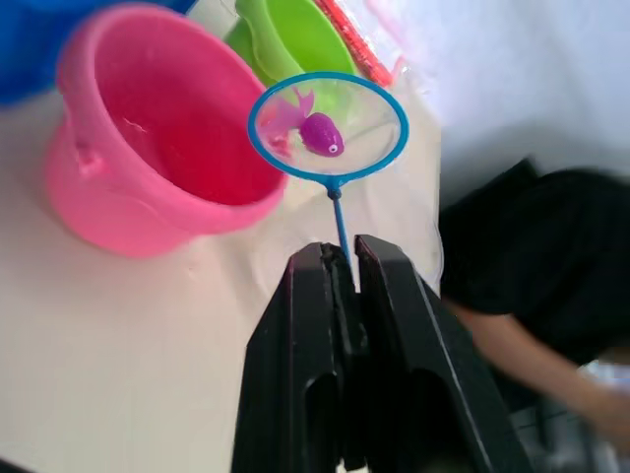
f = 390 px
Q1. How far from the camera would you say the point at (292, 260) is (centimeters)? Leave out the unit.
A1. 7.9

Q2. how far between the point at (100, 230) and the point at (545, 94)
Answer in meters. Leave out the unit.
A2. 0.875

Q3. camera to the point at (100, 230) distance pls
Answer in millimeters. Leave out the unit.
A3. 204

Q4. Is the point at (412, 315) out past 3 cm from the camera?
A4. yes

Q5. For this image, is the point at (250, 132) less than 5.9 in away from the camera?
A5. no

